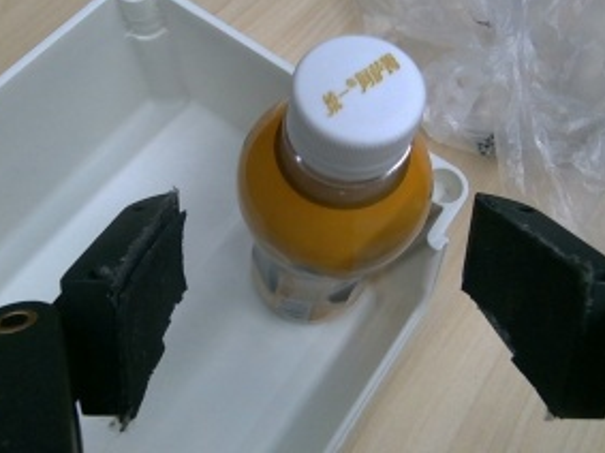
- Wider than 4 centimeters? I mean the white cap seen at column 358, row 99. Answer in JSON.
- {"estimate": false}
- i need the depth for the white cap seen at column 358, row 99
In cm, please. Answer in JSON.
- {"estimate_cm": 9.9}
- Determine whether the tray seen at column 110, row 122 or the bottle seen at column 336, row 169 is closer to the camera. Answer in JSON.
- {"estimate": "bottle"}
